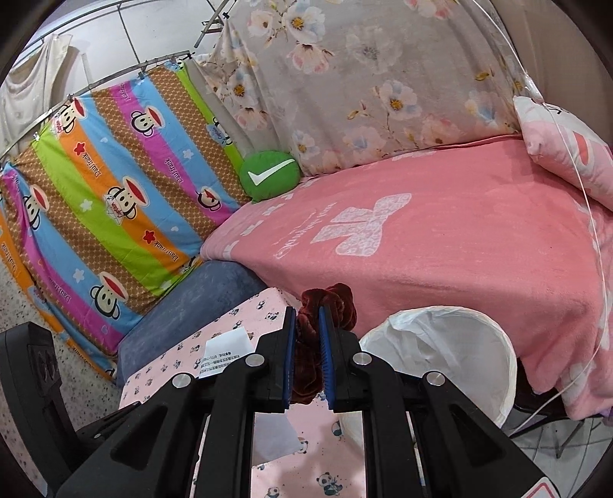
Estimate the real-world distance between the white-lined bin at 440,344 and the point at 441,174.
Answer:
50 cm
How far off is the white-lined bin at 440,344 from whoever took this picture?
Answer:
34 cm
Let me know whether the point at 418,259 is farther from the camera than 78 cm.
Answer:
no
